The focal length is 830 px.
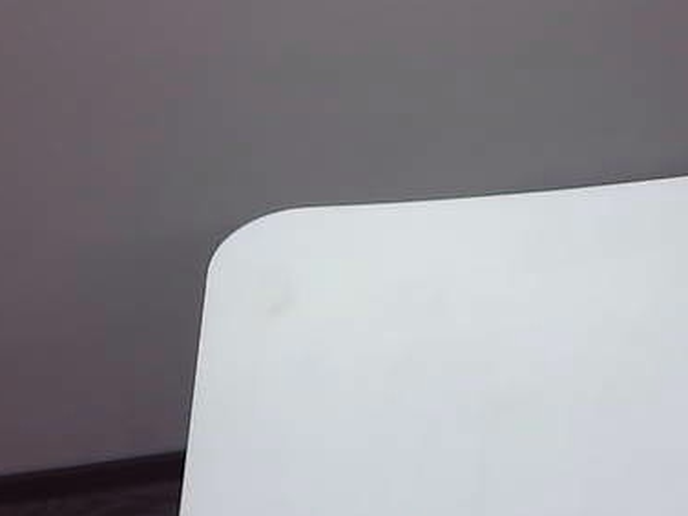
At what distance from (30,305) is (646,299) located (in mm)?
784

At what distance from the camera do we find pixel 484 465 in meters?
0.33

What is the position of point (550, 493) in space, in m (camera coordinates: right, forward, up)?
(0.079, 0.316, -0.090)

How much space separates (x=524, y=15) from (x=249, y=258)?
43.3cm

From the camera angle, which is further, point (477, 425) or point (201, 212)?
point (201, 212)

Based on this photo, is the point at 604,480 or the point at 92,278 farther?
the point at 92,278

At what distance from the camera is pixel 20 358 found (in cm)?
105.0

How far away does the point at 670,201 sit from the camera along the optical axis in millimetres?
438

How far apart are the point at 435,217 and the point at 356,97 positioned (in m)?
0.38

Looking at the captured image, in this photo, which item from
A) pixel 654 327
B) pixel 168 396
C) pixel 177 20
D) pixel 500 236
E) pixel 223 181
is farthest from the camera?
pixel 168 396

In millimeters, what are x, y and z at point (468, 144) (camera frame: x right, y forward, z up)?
(128, 844, 117)

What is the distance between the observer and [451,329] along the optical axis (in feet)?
1.28

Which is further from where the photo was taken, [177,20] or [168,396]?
[168,396]

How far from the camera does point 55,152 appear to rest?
0.85 metres

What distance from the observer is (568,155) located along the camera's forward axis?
85.3cm

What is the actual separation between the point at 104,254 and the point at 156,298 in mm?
81

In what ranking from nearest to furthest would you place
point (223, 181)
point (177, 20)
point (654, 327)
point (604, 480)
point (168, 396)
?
point (604, 480)
point (654, 327)
point (177, 20)
point (223, 181)
point (168, 396)

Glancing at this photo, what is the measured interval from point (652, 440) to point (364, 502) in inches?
4.63

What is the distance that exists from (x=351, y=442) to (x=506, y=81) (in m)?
0.53

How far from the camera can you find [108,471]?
4.092ft

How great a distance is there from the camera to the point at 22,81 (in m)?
0.80

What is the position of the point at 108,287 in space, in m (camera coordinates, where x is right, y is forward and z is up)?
(-0.262, 0.974, -0.032)

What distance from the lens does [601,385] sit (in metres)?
0.35
